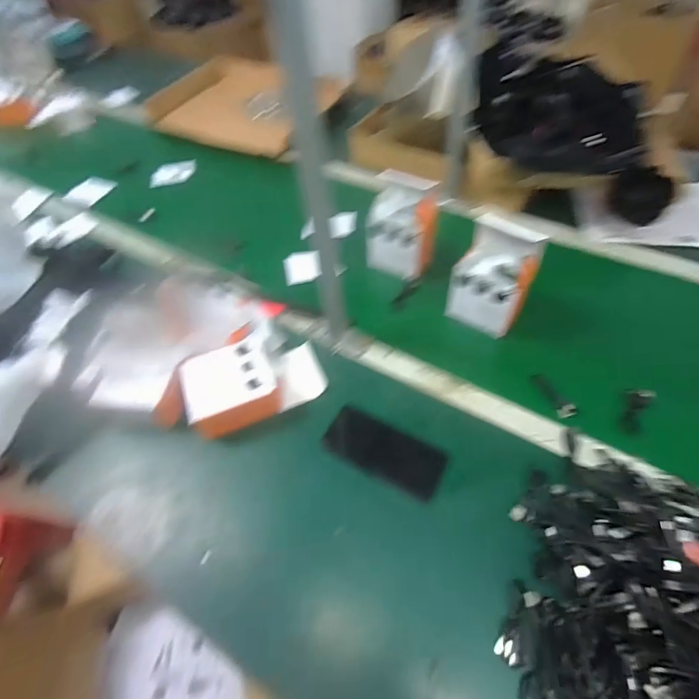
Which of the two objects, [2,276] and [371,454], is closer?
[371,454]

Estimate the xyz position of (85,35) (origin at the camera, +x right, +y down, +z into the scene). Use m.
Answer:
(-0.901, -1.075, 1.370)

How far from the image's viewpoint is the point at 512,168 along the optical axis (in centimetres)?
72.7

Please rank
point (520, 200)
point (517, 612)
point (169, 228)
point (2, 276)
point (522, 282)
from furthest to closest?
point (169, 228), point (520, 200), point (2, 276), point (522, 282), point (517, 612)

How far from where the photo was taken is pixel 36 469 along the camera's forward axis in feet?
1.770

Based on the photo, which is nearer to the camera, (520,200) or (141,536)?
(141,536)

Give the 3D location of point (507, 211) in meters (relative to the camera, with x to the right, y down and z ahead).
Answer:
(0.319, -0.278, 0.807)

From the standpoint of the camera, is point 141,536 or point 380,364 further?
point 380,364

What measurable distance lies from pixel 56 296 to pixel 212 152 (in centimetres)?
67.2

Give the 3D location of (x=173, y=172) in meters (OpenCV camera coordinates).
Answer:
(-0.433, -0.437, 0.993)

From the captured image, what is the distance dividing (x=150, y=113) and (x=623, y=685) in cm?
145.7

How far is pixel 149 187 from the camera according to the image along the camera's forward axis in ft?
3.178

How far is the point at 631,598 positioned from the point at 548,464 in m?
0.155

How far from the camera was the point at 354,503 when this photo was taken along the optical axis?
51.3 cm

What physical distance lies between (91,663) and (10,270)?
0.840 metres

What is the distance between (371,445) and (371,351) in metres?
0.155

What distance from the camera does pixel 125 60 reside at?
1487 mm

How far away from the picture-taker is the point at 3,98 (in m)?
1.126

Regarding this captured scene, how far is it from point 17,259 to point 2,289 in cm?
7.6

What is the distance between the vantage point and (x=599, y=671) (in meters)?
0.383

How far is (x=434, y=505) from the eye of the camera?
51.2 centimetres

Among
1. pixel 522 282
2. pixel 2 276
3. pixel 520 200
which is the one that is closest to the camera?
pixel 522 282

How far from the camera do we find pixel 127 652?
94.6 cm
